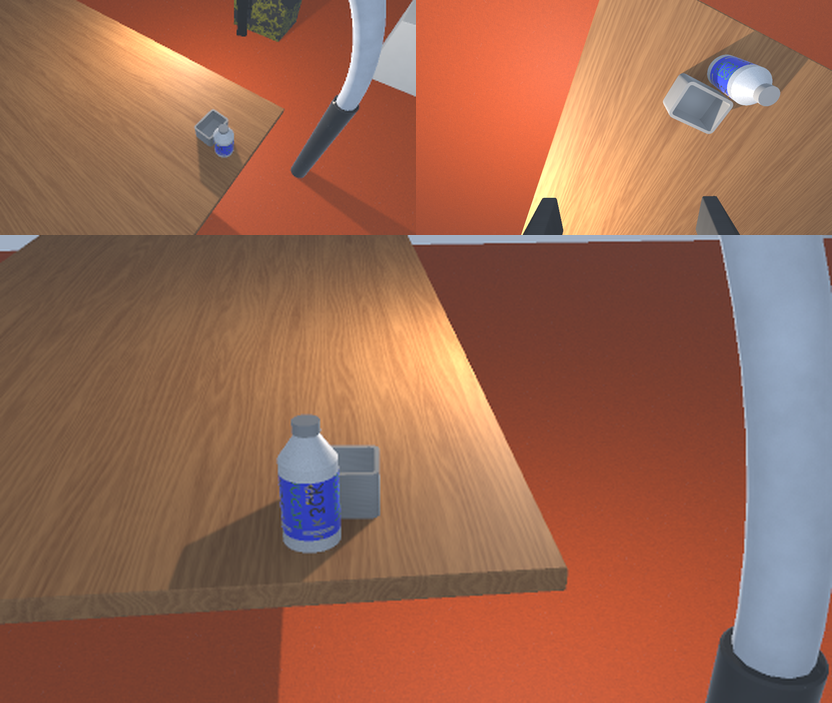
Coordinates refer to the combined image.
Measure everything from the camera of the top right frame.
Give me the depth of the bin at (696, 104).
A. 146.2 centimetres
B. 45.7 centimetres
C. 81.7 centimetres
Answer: B
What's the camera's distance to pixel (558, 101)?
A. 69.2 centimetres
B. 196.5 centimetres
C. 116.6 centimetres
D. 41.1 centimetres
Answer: C
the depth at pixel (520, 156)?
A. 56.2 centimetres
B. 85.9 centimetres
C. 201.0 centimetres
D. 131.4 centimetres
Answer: D
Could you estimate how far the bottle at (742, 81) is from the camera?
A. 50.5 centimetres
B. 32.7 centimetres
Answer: B
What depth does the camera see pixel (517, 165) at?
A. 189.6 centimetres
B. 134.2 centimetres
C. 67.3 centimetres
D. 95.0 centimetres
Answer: B
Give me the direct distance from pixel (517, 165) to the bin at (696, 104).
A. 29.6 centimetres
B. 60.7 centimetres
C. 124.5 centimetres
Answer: C
